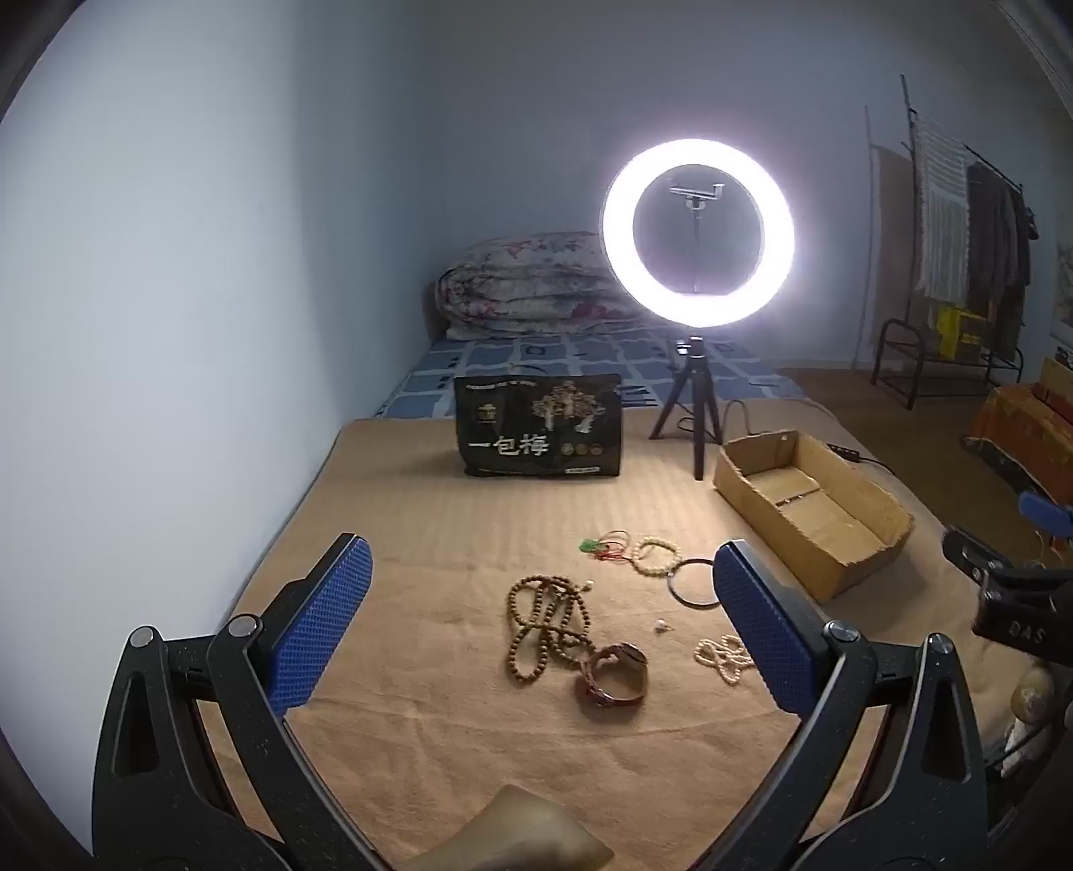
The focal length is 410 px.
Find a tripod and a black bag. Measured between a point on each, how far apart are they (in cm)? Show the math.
Tripod: pixel (695, 370), depth ≈ 56.7 cm
Black bag: pixel (520, 425), depth ≈ 57.9 cm
Difference in the image plane ≈ 26.5 cm
Depth difference = 57.9 - 56.7 = 1.2 cm
Distance = sqrt(difference in the image plane^2 + depth difference^2) = sqrt(26.5^2 + 1.2^2) = 26.5 cm
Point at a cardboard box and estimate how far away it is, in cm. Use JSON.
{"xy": [829, 521], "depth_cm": 43.7}
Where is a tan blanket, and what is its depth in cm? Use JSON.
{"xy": [415, 724], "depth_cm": 26.7}
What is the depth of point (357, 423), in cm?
74.1
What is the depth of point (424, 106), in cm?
110.0
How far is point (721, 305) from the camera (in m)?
0.514
